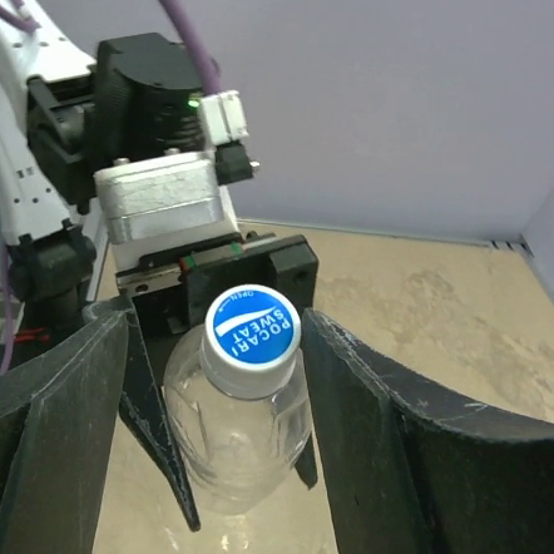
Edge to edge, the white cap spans 27 mm.
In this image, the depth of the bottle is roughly 145 mm.
